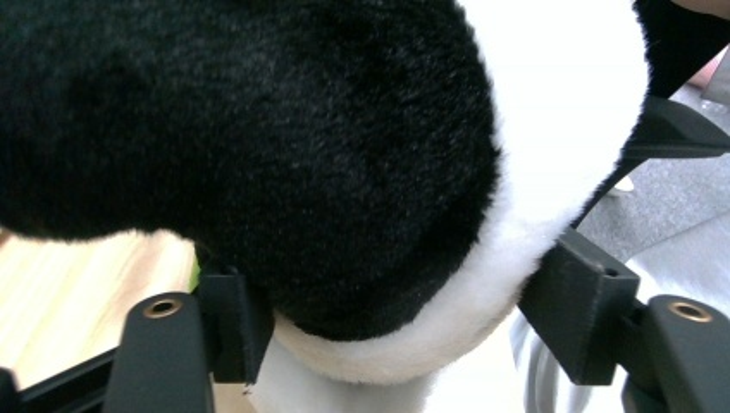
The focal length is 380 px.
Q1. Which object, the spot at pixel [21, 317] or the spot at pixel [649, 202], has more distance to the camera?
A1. the spot at pixel [649, 202]

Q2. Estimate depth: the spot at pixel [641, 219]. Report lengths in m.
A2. 1.29 meters

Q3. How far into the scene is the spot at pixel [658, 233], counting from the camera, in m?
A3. 1.26 meters

